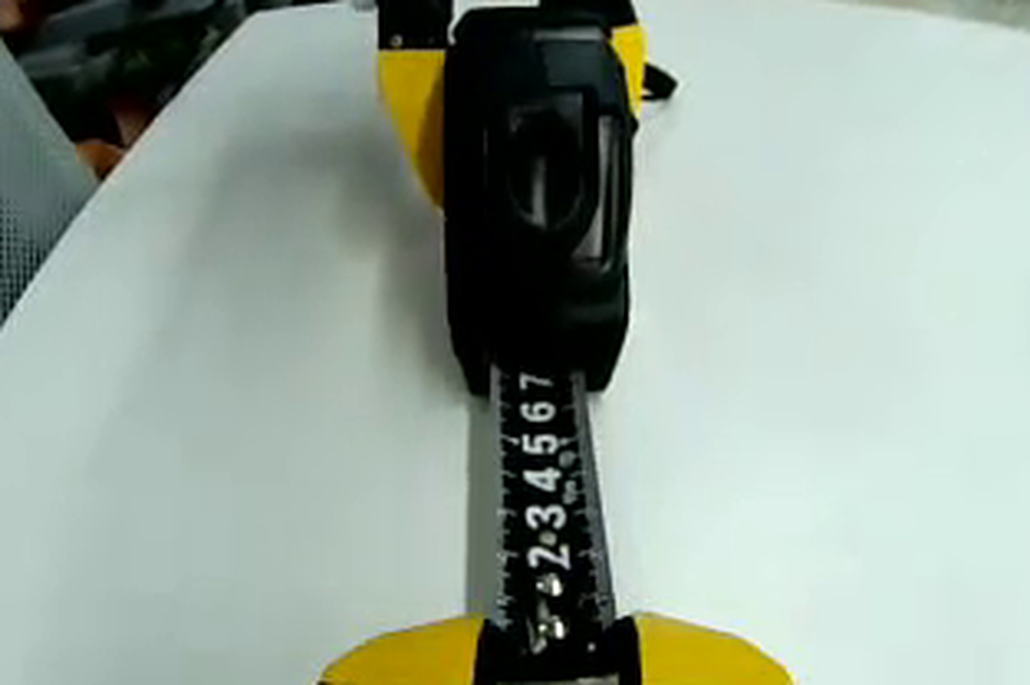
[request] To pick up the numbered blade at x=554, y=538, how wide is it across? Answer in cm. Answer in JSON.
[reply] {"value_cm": 2.0}
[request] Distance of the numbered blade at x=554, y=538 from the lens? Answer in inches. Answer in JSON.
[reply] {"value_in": 5.1}
